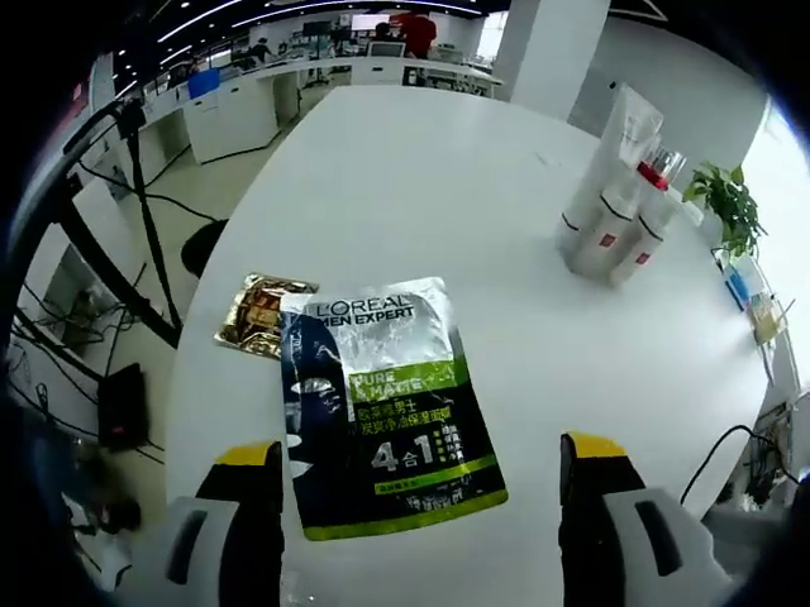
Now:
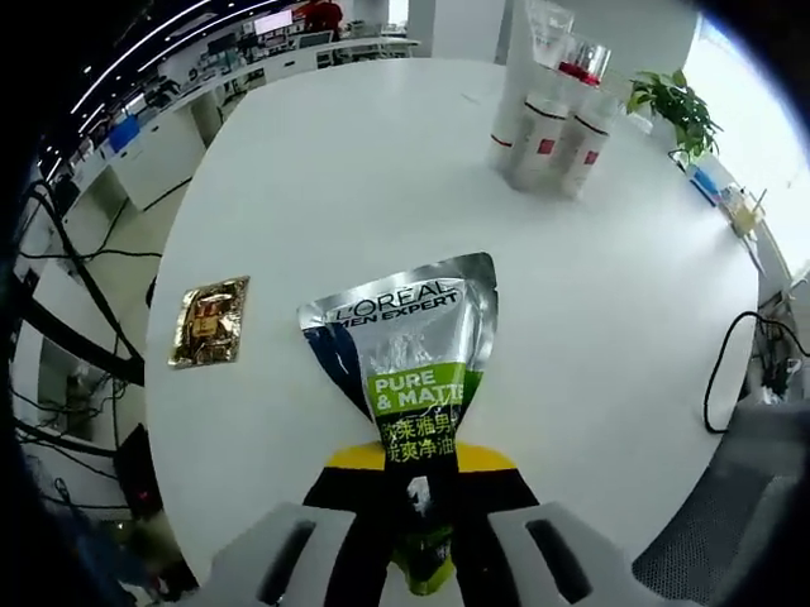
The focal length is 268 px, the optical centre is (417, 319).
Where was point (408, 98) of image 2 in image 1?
[488, 146]
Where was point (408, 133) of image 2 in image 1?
[485, 187]
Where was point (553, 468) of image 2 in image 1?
[543, 521]
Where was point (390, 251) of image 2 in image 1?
[455, 303]
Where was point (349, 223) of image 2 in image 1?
[423, 265]
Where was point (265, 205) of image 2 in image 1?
[343, 218]
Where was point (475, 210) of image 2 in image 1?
[532, 283]
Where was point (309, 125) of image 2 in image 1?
[394, 148]
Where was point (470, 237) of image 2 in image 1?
[524, 308]
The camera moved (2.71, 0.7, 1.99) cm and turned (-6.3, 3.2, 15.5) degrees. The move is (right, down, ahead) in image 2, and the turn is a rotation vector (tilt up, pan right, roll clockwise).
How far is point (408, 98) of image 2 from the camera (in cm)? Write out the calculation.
Match in image 1: (488, 146)
Lens distortion: too large to triangulate
Depth ≈ 31.6 cm
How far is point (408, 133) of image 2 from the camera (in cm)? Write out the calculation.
Match in image 1: (485, 187)
Lens distortion: too large to triangulate
Depth ≈ 24.8 cm
